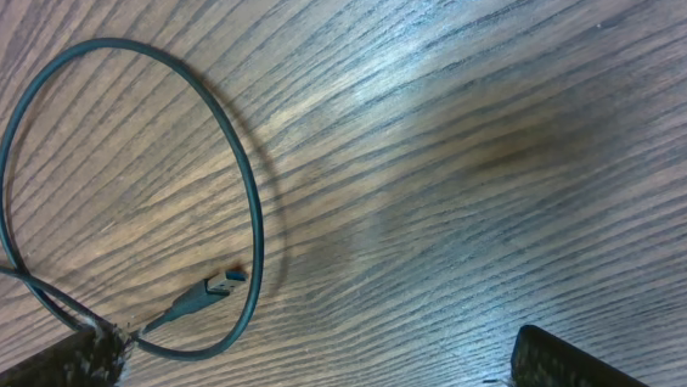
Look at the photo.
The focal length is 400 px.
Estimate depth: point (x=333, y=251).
Point (x=333, y=251) sits about 16.6 cm away.
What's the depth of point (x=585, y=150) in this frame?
Estimated at 13.2 cm.
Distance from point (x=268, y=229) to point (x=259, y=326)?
Straight line: 5.1 cm.
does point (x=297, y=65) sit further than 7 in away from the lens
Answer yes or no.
no
